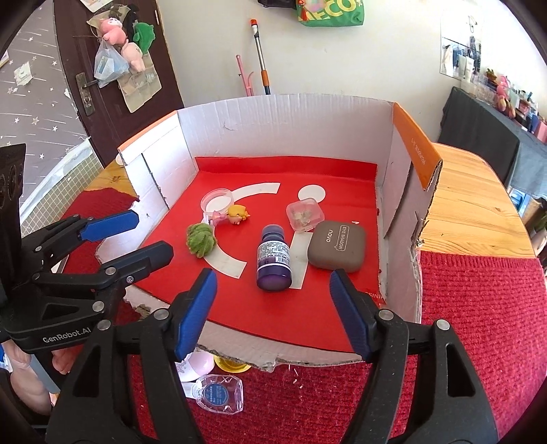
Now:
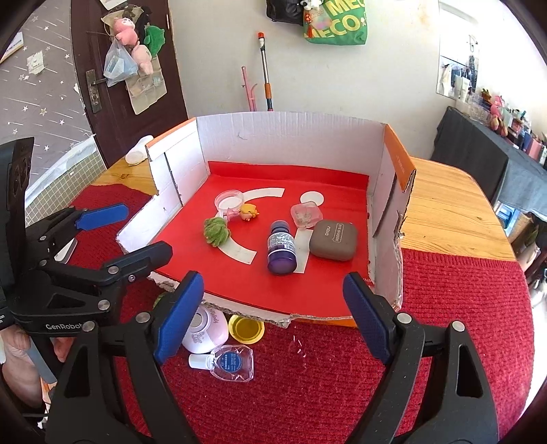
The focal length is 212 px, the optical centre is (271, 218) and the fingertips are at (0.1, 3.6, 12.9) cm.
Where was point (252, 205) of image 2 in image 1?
[241, 206]
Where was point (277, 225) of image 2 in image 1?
[269, 231]
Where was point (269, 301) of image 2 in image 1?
[259, 324]
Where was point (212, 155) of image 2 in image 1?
[199, 151]
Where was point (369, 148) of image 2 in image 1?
[375, 132]
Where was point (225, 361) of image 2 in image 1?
[210, 394]
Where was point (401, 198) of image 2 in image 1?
[421, 195]
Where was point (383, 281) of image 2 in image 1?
[397, 296]
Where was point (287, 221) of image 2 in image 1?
[282, 224]
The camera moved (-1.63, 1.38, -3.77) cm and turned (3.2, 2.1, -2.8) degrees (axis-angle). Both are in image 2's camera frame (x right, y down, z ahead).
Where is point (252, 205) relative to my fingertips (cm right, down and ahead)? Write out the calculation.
Match in image 1: (241, 206)
Lens distortion: small
With the camera's turn undone = (241, 206) rotated by (-3.2, -2.1, 2.8) degrees = (233, 216)
Shift in x = 233 − 252 = -19 px
Pixels from centre = 233 − 271 = -38 px
Depth = (focal length × move right − pixels from centre × move ahead) ÷ shift = (212 × (-1.63) − (-38) × (-3.77)) ÷ (-19) = (-345.56 − 143.26) ÷ (-19) = -488.82 ÷ (-19) = 25.7 cm
Right of the camera = (x − centre x) × depth ÷ focal length = (252 − 271) × 25.7 ÷ 212 = -2.3 cm
Down from the camera = (y − centre y) × depth ÷ focal length = (205 − 218) × 25.7 ÷ 212 = -1.6 cm
Offset = (right, down, depth) − fingertips = (-2.3, -1.6, 25.7) − (0.1, 3.6, 12.9) = (-2.4, -5.2, 12.8) cm
Would closing now pinch that exact spot? no
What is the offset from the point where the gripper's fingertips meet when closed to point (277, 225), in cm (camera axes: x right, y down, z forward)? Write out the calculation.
Match in image 1: (269, 231)
Lens distortion: small
With the camera's turn undone = (269, 231) rotated by (-3.2, -2.1, 2.8) degrees = (260, 243)
Shift in y = 243 − 225 = 18 px
Pixels from centre = 243 − 218 = 25 px
Depth = (focal length × move down − pixels from centre × move ahead) ÷ shift = (212 × 1.38 − 25 × (-3.77)) ÷ 18 = (292.56 − (-94.25)) ÷ 18 = 386.81 ÷ 18 = 21.5 cm
Right of the camera = (x − centre x) × depth ÷ focal length = (277 − 271) × 21.5 ÷ 212 = 0.6 cm
Down from the camera = (y − centre y) × depth ÷ focal length = (225 − 218) × 21.5 ÷ 212 = 0.7 cm
Offset = (right, down, depth) − fingertips = (0.6, 0.7, 21.5) − (0.1, 3.6, 12.9) = (0.5, -2.9, 8.6) cm
Would closing now pinch that exact spot? no
